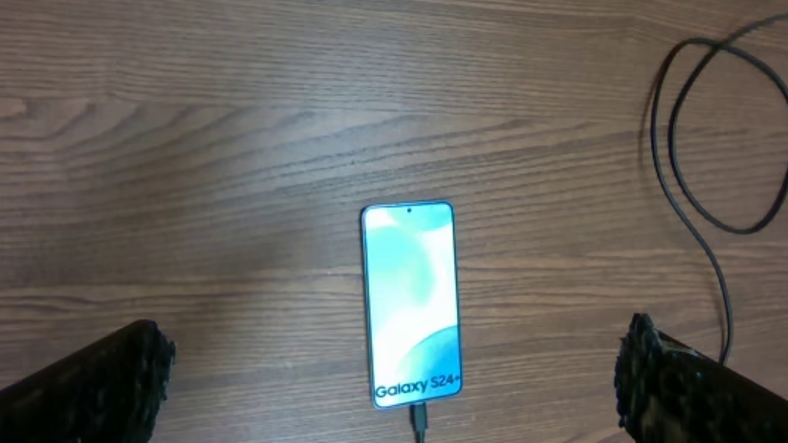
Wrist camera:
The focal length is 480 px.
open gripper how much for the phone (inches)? 2.9 inches.
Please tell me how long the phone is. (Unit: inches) 6.2 inches.
